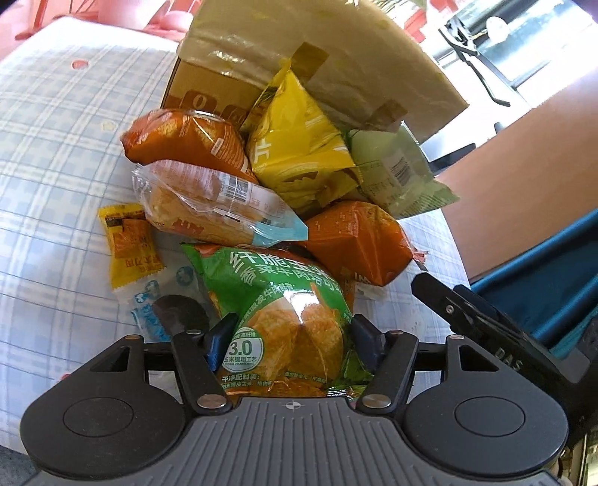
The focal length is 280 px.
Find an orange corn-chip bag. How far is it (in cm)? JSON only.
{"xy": [355, 238], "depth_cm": 21.6}
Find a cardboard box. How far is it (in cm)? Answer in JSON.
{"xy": [364, 71], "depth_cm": 20.1}
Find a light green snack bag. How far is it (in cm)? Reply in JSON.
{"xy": [399, 182], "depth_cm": 22.5}
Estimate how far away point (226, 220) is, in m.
0.16
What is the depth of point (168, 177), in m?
0.14
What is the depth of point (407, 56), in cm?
18.4
